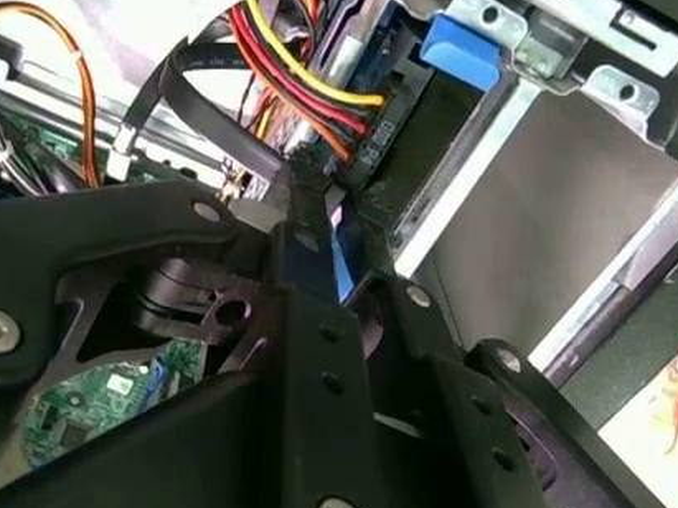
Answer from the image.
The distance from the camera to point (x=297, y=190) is 13.9 centimeters.
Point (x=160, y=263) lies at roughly 10.1 centimeters from the camera.
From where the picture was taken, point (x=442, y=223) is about 16.6 centimeters away.
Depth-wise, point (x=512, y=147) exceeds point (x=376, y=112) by 13.3 centimeters.
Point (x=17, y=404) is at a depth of 6.6 centimeters.
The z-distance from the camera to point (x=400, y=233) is 17.0 centimeters.
